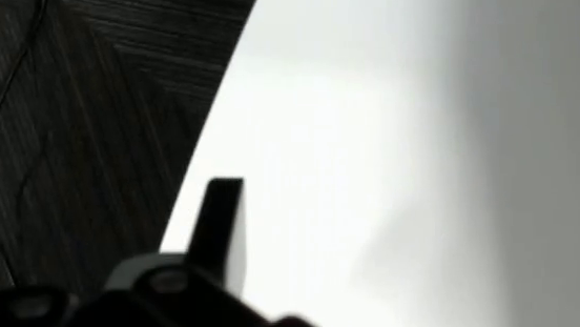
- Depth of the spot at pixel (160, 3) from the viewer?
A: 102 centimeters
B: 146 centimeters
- A: 102 centimeters
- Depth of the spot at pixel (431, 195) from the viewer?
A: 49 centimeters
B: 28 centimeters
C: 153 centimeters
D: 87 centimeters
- B: 28 centimeters
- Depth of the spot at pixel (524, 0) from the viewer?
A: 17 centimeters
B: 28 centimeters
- B: 28 centimeters
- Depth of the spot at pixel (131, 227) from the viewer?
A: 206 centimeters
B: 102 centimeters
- B: 102 centimeters
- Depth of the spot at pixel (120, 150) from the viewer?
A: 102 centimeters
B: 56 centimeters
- A: 102 centimeters
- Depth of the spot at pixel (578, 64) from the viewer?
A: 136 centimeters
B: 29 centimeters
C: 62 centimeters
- B: 29 centimeters
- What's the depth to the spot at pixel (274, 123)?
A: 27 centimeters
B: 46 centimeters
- A: 27 centimeters
